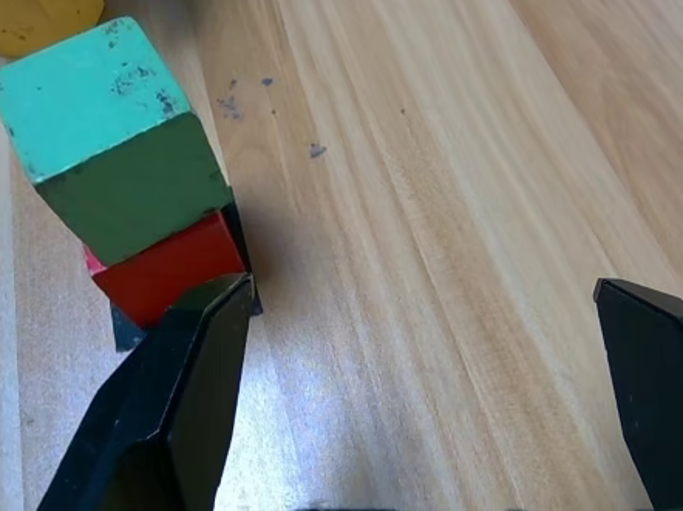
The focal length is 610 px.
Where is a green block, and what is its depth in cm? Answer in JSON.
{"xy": [105, 130], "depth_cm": 14.2}
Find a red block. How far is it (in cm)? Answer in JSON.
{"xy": [146, 283], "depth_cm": 18.0}
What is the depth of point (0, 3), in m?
0.243
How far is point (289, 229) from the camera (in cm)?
22.4
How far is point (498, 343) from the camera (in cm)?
19.9
